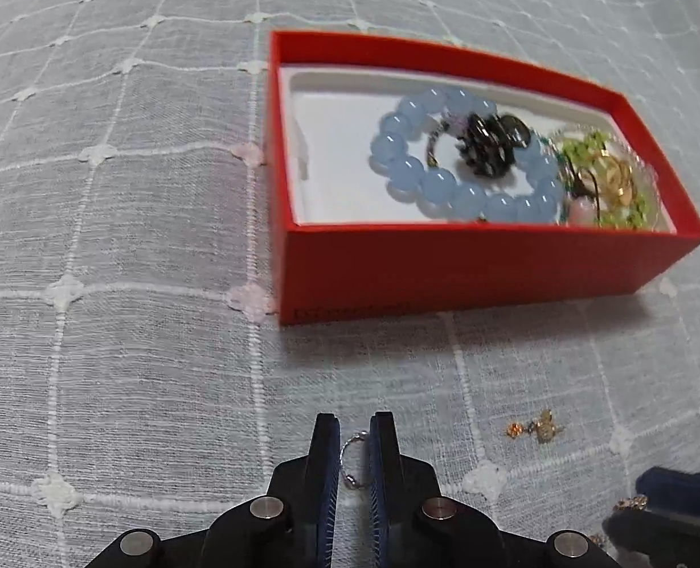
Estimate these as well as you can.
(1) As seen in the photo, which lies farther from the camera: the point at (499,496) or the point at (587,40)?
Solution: the point at (587,40)
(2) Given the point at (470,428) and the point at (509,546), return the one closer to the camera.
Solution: the point at (509,546)
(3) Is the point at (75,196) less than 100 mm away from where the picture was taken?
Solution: no
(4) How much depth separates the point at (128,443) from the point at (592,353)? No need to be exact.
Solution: 51 mm
